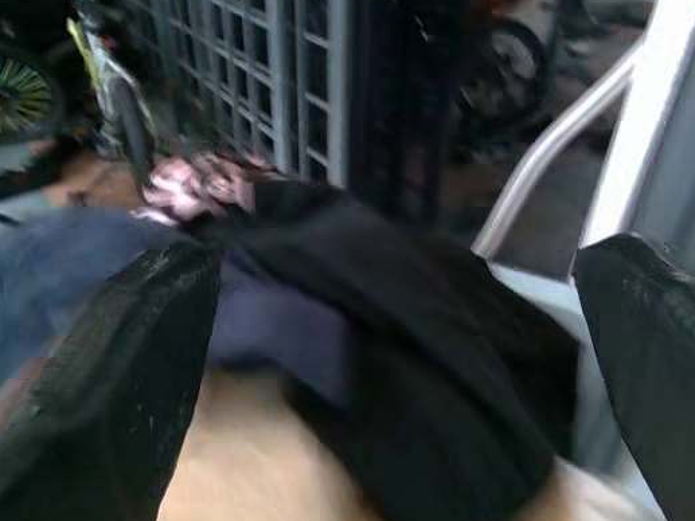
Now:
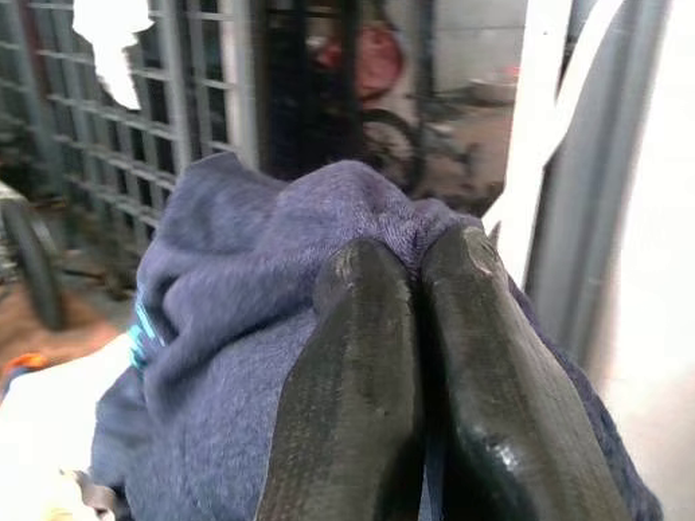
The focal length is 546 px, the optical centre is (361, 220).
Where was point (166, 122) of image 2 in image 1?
[263, 9]
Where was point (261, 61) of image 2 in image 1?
out of view
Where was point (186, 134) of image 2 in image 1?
[280, 23]
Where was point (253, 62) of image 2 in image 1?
out of view
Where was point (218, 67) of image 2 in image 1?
out of view
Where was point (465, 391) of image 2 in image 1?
on the gripper
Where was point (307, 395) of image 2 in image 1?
on the gripper
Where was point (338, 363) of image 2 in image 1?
on the gripper
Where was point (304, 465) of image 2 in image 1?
on the gripper
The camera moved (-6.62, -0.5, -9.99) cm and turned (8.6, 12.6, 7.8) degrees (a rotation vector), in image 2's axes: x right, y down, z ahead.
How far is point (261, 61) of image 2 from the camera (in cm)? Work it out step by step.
Match in image 1: out of view, so can't triangulate
Depth ≈ 107.3 cm
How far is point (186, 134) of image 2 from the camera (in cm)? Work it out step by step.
Match in image 1: (280, 23)
Lens distortion: small
With the camera's turn undone = (280, 23) rotated by (-8.6, -12.6, -7.8) degrees = (136, 123)
Disparity in x = 136 - 186 = -50 px
Pixels from centre = 136 - 361 = -225 px
Depth = (focal length · move right - pixels from centre · move ahead) / disparity = (546 · (-6.62) - (-225) · (-9.99)) / (-50) = (-3614.52 - 2247.75) / (-50) = -5862.27 / (-50) = 117.2 cm
